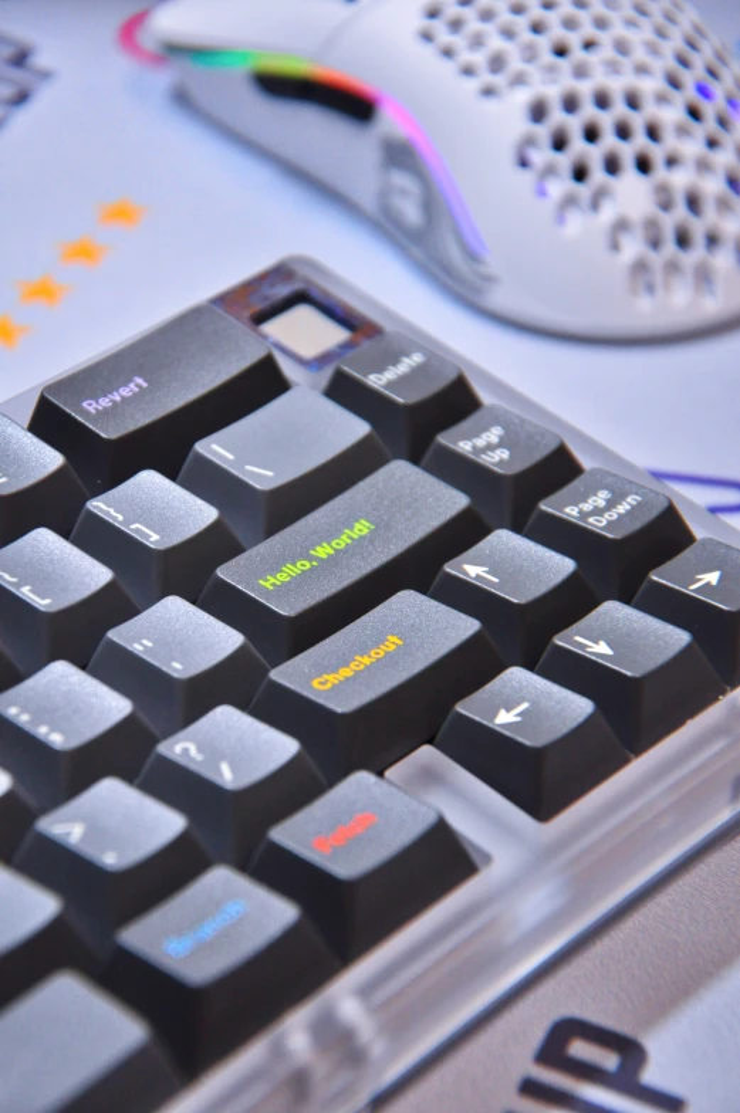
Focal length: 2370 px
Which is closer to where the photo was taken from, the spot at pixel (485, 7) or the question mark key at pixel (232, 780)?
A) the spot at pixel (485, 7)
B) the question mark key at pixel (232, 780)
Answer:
B
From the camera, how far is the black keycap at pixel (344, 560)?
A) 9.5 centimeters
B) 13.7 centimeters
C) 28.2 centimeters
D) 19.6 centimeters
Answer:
C
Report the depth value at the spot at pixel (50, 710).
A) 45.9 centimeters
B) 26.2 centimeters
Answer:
B
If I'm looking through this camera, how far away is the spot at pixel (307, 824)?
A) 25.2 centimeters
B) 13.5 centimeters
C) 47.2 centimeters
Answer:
A
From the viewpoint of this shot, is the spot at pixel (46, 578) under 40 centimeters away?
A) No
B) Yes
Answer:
B
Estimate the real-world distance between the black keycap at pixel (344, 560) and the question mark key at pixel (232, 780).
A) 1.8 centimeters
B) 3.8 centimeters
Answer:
B
